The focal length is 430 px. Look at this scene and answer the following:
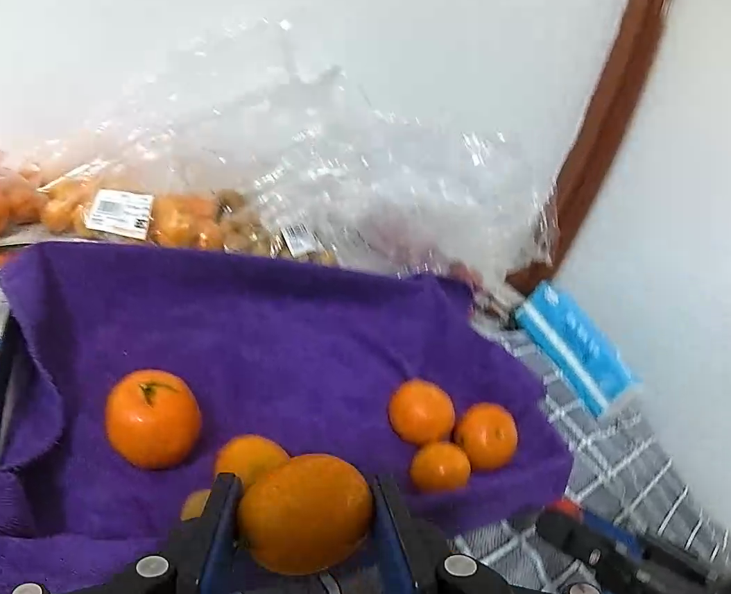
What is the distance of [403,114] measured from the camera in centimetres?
49.6

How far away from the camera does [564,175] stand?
66.7cm

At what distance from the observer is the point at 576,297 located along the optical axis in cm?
68.0

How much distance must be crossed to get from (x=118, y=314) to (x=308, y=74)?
32.7cm

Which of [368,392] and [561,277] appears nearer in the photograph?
[368,392]

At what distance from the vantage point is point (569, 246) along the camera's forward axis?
694 millimetres

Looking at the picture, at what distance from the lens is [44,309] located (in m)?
0.17

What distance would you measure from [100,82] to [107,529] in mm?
387

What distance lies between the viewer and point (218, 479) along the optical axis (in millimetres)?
101

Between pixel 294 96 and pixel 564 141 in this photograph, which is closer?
pixel 294 96

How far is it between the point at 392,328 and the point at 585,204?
0.52m

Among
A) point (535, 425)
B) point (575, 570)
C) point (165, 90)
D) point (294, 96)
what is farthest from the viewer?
point (294, 96)

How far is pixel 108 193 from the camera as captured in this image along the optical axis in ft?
0.99

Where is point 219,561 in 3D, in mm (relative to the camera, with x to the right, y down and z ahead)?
(-29, 54, 72)

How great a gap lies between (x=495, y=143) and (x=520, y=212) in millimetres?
256

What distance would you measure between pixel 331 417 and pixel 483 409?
0.313 ft

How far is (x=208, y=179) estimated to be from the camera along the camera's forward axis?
1.169 ft

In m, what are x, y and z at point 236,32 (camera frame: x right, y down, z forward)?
(-0.092, -0.221, 0.288)

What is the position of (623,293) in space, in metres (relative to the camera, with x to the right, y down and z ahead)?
(0.421, -0.026, 0.604)

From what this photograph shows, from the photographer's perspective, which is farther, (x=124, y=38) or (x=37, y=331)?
(x=124, y=38)

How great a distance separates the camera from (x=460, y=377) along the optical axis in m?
0.33

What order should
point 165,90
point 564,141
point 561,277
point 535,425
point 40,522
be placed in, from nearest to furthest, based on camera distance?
1. point 40,522
2. point 535,425
3. point 165,90
4. point 564,141
5. point 561,277

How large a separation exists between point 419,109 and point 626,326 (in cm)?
44.9
